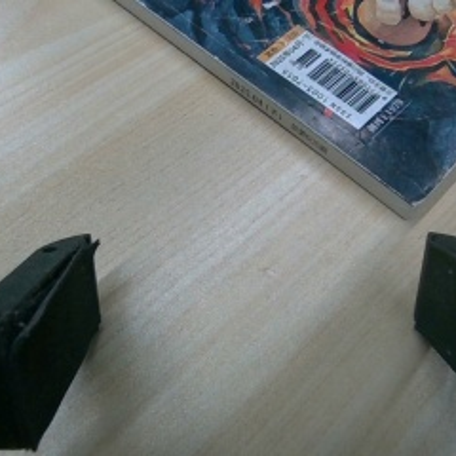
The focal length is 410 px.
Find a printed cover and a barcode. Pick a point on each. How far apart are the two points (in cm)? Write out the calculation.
Printed cover: pixel (401, 95), depth ≈ 12.2 cm
Barcode: pixel (327, 75), depth ≈ 12.5 cm
Gap across the image ≈ 2.2 cm
Depth gap = 12.5 − 12.2 = 0.3 cm
Distance = √(gap across the image² + depth gap²) = √(2.2² + 0.3²) = 2.2 cm
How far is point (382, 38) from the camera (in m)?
0.131
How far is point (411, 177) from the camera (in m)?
0.112
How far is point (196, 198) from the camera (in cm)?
11.6
